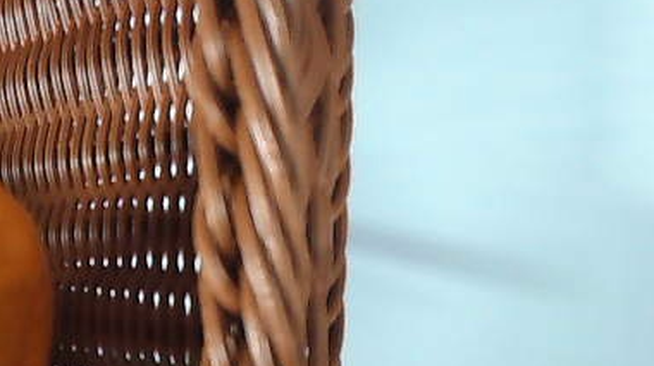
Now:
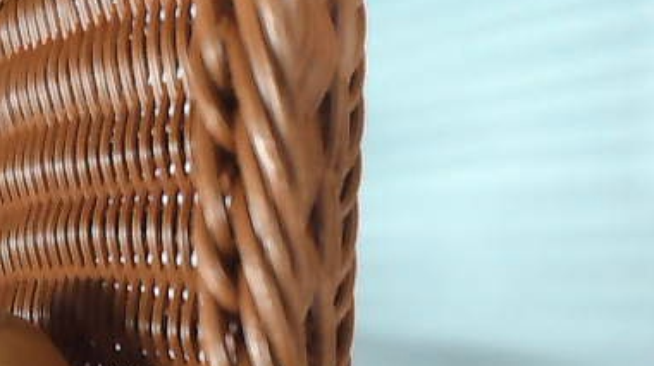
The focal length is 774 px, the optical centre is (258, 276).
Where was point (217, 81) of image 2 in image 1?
moved
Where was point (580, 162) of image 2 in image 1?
out of view
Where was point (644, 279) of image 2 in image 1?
out of view
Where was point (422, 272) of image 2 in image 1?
out of view
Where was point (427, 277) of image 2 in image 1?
out of view
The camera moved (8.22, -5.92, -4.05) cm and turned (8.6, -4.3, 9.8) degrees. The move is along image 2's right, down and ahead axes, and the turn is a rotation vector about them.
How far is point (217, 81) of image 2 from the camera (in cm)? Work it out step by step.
In image 1: it moved, so can't triangulate
Depth by eye ≈ 10.7 cm
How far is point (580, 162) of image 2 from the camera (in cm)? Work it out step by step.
In image 1: out of view, so can't triangulate
Depth by eye ≈ 24.8 cm
